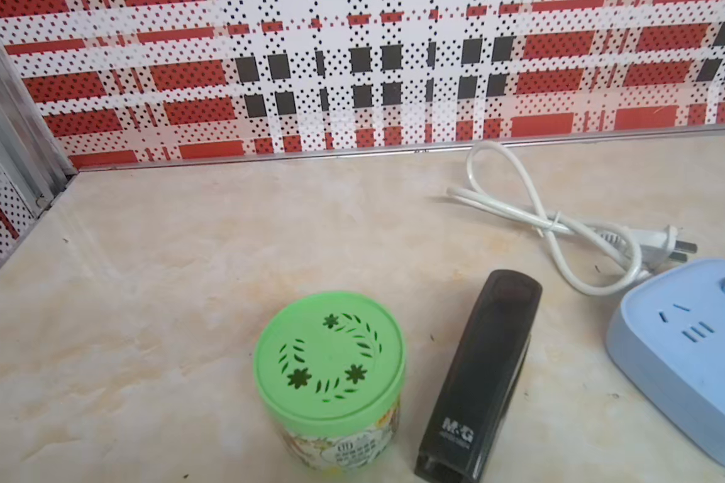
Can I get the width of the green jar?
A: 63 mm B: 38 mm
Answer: A
